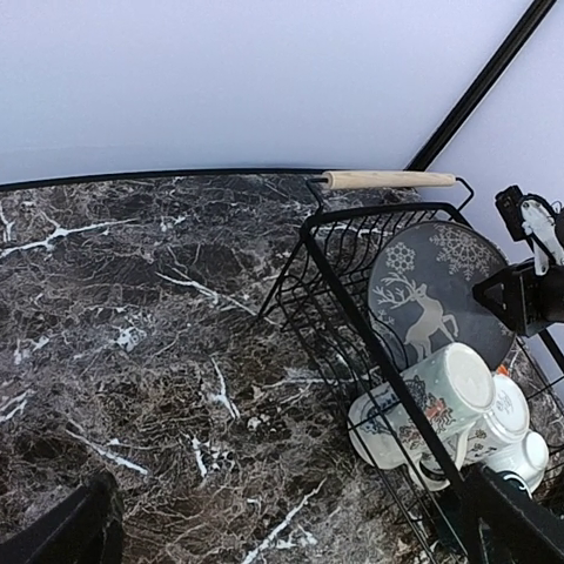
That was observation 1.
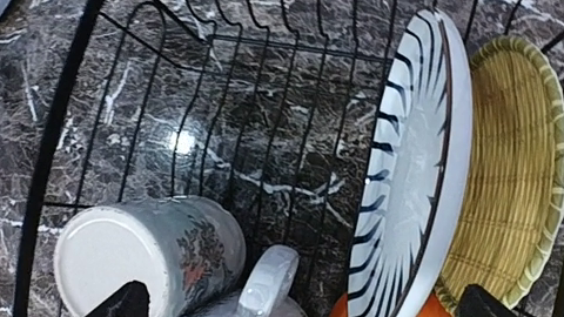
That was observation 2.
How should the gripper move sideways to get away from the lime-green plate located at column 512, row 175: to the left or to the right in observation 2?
left
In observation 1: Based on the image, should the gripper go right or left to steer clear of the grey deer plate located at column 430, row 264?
left
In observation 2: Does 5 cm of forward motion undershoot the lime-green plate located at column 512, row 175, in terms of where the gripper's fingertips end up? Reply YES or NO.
YES
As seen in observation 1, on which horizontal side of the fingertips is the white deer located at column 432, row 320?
right
